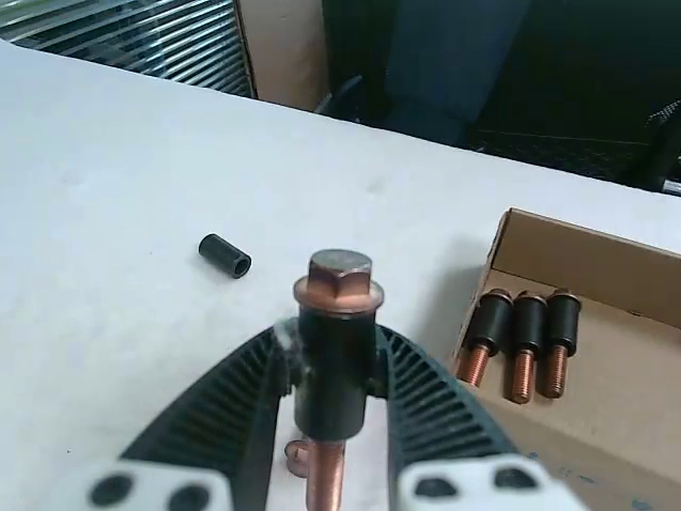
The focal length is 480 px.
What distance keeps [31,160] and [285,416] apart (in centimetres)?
33.0

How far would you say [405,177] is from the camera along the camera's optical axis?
0.39 m

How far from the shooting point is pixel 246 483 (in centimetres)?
8.2

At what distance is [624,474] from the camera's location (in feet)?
0.59

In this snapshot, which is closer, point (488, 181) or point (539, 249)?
point (539, 249)

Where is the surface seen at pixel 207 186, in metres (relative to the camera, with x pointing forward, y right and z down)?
(0.385, -0.105, -0.055)

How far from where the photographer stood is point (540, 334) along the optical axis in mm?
256

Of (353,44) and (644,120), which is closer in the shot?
(644,120)

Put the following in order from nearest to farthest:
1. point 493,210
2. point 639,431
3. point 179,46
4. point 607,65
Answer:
1. point 639,431
2. point 493,210
3. point 607,65
4. point 179,46

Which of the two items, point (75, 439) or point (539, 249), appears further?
point (539, 249)

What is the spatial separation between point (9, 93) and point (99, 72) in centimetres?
9.4

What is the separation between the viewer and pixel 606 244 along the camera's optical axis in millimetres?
269

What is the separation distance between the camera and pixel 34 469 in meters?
0.22

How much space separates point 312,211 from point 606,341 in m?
0.21

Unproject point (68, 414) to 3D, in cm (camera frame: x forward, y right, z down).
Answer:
(24.3, -13.5, 7.9)

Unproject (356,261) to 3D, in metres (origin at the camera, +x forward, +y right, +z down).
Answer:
(0.116, 0.004, 0.001)

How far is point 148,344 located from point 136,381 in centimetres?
2.3

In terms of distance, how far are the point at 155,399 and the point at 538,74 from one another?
47.1 centimetres

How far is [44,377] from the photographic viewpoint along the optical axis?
25.8 cm

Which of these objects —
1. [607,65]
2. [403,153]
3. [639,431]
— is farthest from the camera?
[607,65]

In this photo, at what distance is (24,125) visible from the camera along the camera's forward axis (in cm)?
45.8

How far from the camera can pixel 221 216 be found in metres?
0.36

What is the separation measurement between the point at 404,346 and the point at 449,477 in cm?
4.4
